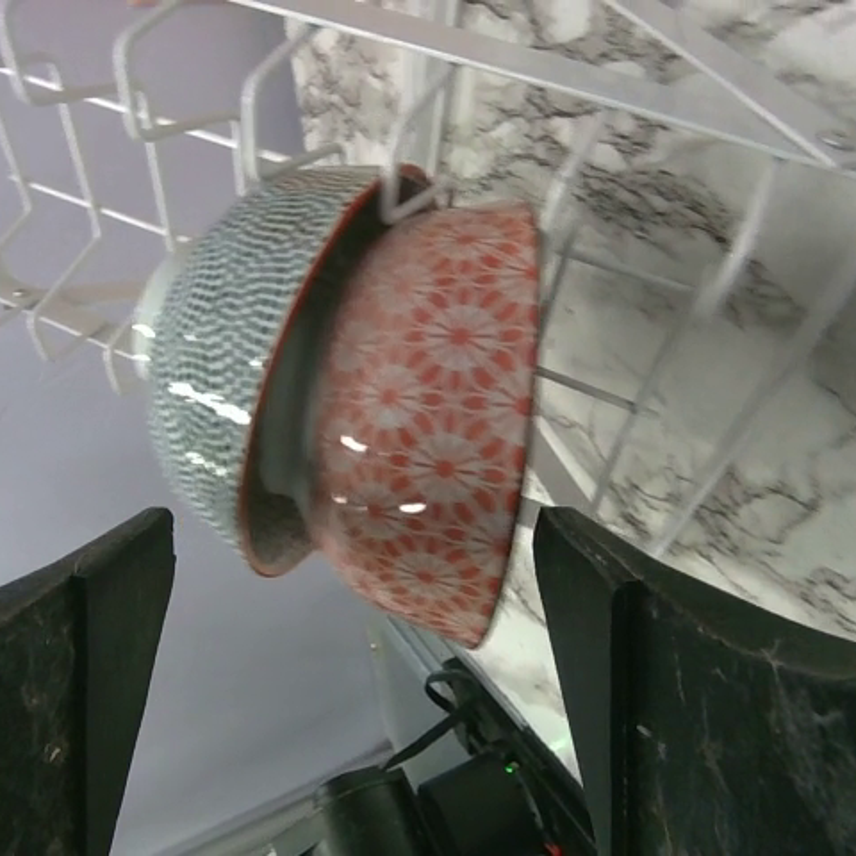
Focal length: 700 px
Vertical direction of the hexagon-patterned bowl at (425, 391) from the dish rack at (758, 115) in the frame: down
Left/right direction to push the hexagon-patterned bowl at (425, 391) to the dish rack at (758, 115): right.
